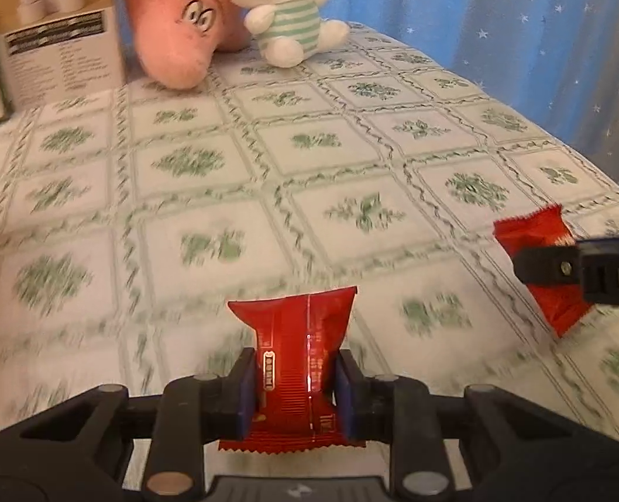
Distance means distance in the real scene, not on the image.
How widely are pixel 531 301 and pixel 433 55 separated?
678mm

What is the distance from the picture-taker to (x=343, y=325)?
0.156 metres

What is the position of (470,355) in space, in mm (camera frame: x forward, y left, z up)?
(208, -82, -53)

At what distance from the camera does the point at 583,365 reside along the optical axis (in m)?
0.203

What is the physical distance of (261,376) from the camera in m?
0.138

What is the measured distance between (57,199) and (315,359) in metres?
0.237

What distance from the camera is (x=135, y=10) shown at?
398mm

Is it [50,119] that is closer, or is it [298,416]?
[298,416]

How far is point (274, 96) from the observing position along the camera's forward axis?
40.1cm

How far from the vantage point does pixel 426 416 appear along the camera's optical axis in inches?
3.25

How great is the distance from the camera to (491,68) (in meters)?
0.758

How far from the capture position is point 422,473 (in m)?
0.063

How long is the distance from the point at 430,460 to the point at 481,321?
0.174 meters

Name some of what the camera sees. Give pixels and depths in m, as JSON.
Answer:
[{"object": "packet", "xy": [295, 351], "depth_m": 0.142}]

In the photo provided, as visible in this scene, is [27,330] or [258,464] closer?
[258,464]

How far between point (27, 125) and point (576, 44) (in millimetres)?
1025

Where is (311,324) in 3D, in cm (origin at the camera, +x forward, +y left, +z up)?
(14.8, -0.1, -2.5)

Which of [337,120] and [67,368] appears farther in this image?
[337,120]
